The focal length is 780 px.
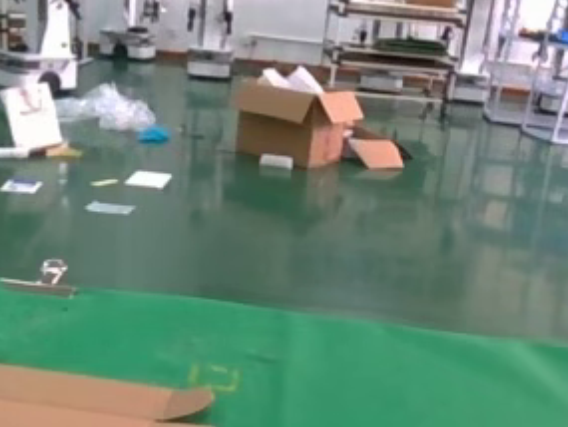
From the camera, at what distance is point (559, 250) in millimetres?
3526

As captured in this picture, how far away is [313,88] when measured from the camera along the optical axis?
13.581 ft

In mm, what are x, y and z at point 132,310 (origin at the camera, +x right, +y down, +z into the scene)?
(-141, 90, 716)

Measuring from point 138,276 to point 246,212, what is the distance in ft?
2.747

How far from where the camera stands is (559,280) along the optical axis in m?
3.191

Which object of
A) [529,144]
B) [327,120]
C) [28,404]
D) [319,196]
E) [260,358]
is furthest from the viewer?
[529,144]

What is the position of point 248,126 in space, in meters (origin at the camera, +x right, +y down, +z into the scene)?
(-0.200, -0.456, 4.307)

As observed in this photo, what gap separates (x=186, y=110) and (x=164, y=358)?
4567 millimetres

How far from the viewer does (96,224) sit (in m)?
3.211

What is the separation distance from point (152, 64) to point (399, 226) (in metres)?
3.298

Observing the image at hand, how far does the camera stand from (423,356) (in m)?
0.693

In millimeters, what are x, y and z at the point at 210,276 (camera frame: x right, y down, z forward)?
(-275, 235, 2877)

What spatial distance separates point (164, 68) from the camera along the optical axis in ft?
20.206

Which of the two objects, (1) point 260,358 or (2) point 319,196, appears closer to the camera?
(1) point 260,358

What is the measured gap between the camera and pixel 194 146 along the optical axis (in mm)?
4374

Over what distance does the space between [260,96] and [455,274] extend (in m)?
1.616

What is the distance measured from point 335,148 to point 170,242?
62.17 inches

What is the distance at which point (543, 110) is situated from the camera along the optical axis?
18.355 feet

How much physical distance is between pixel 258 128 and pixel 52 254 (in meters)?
1.690

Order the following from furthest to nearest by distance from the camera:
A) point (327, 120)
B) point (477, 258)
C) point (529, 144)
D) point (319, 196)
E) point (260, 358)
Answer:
point (529, 144) → point (327, 120) → point (319, 196) → point (477, 258) → point (260, 358)

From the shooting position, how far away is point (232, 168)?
409.7 cm

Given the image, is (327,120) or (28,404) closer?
(28,404)

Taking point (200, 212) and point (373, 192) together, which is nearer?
point (200, 212)
